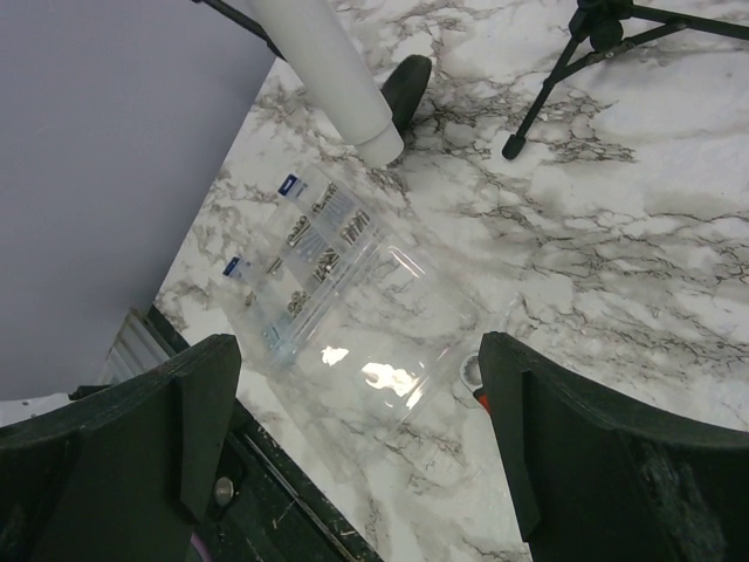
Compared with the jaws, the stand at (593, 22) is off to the right.
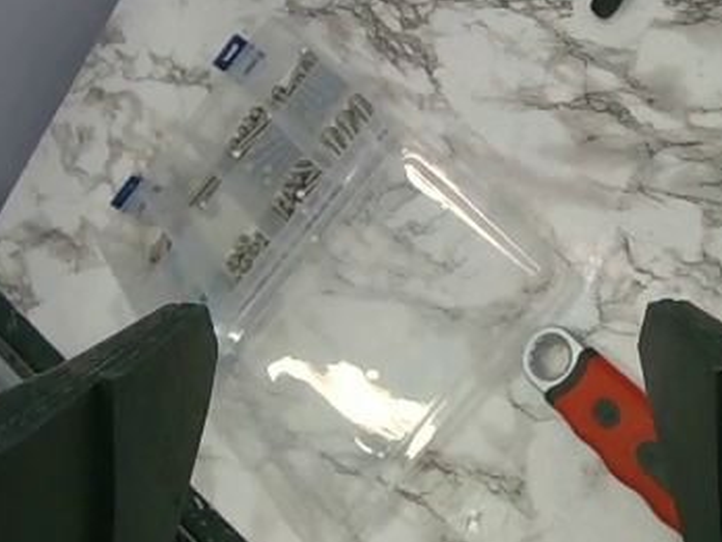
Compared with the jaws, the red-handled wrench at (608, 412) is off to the right.
